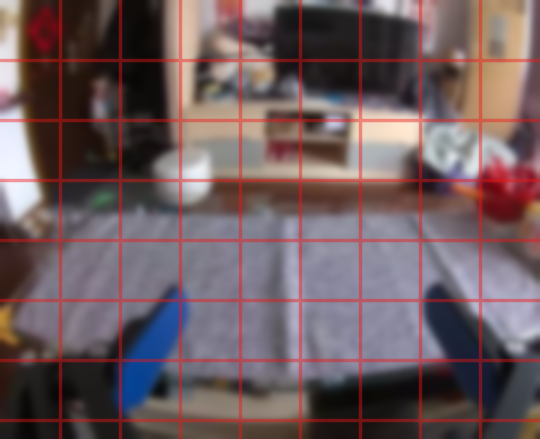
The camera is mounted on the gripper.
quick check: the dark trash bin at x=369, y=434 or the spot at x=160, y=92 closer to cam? The dark trash bin at x=369, y=434.
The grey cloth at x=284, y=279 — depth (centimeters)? 47.6 centimeters.
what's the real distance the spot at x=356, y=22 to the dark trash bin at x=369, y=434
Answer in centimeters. 217.1 centimeters.
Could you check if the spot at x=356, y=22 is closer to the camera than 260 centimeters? Yes.
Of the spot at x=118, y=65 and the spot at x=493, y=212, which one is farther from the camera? The spot at x=118, y=65.
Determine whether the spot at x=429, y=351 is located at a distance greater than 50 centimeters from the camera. No.
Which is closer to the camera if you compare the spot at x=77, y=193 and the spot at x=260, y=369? The spot at x=260, y=369.
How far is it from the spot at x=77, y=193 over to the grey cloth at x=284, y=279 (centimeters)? 192.7 centimeters.
